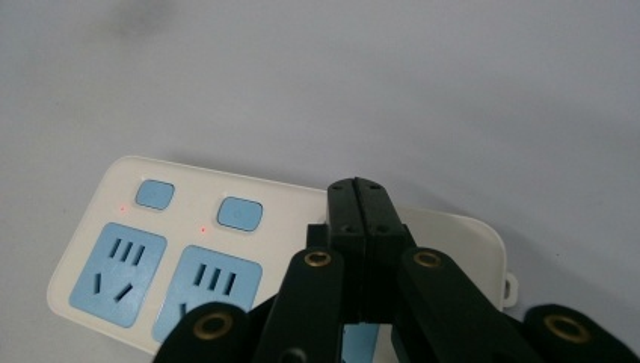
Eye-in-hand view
Q1. To centre the power strip in the photo, should the camera be panned left or right?
A1. left

Q2. If a printed copy of the photo were rotated by 180 degrees once, where would the power strip be, left or right?
A2. right

